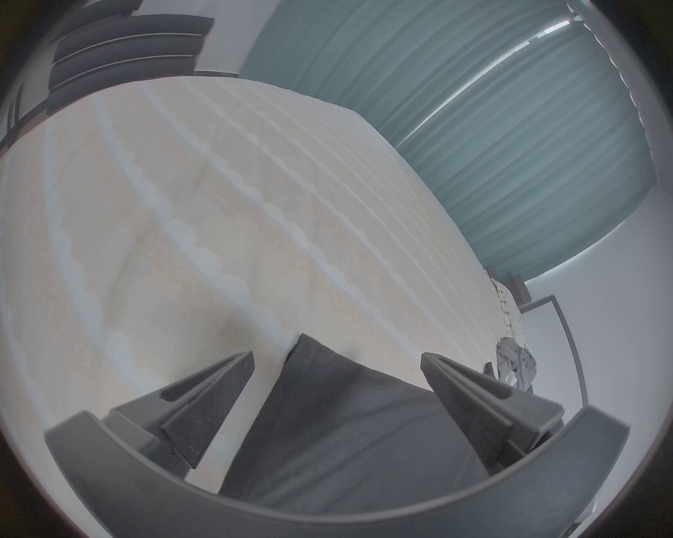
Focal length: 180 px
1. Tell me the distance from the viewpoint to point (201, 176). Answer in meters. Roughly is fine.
0.13 m
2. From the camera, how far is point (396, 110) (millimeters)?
951 mm
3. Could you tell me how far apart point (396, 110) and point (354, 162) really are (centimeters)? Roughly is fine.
111 cm
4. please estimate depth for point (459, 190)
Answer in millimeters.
1120 mm
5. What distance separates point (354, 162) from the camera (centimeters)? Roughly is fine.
36 cm
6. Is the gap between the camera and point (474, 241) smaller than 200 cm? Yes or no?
Yes
